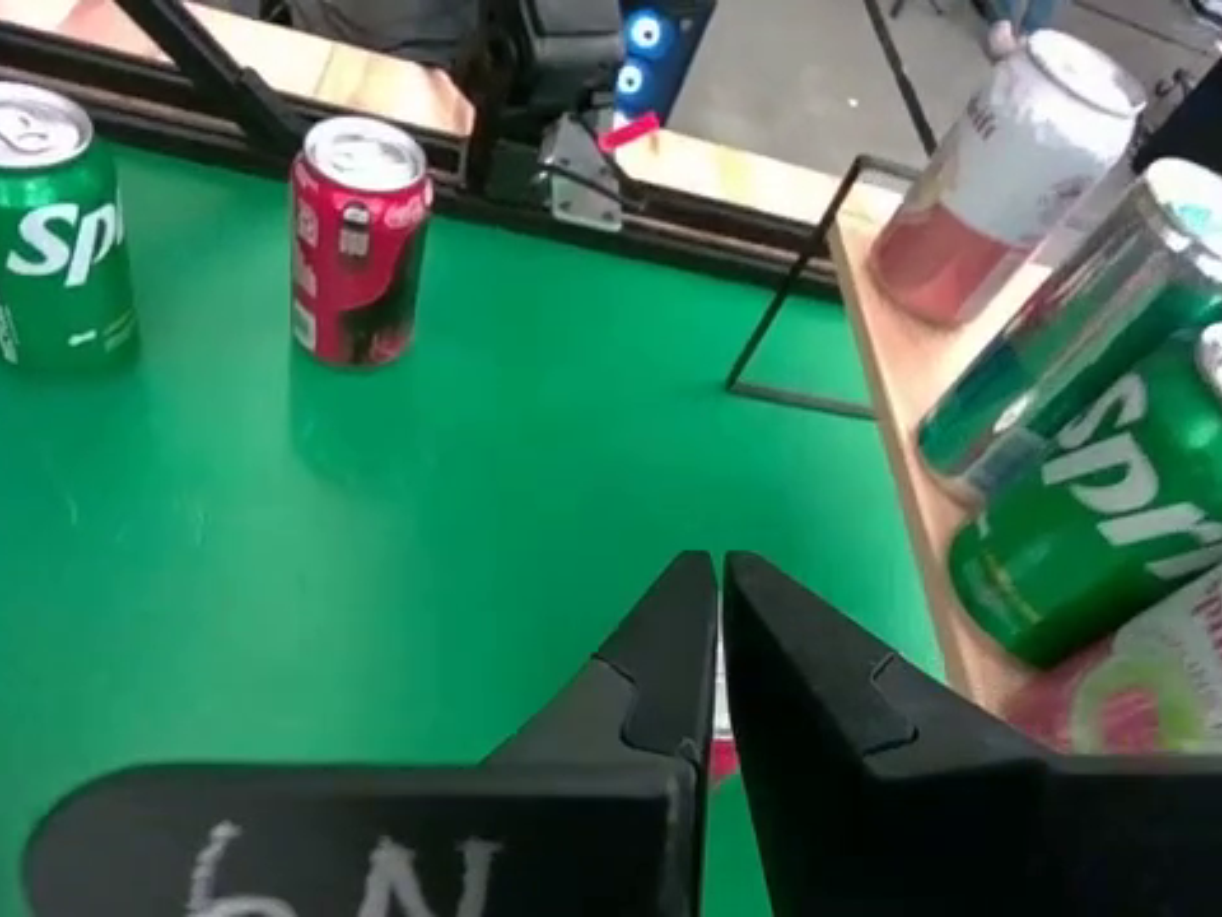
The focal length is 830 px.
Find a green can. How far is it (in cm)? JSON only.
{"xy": [16, 156], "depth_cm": 31.7}
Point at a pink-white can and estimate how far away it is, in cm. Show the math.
Position in the image: (1034, 143)
Opposite edges: (951, 135), (1052, 224)
Span in pixels = sqrt((1052 - 951)**2 + (224 - 135)**2) = 135 px
Physical span ~ 5.8 cm
Depth = focal length * physical span / span in pixels = 830 * 5.8 / 135 = 35.7 cm
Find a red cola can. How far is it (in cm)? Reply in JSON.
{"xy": [362, 187], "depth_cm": 37.1}
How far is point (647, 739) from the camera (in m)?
0.06
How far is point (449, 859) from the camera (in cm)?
3.7
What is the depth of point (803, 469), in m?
0.53
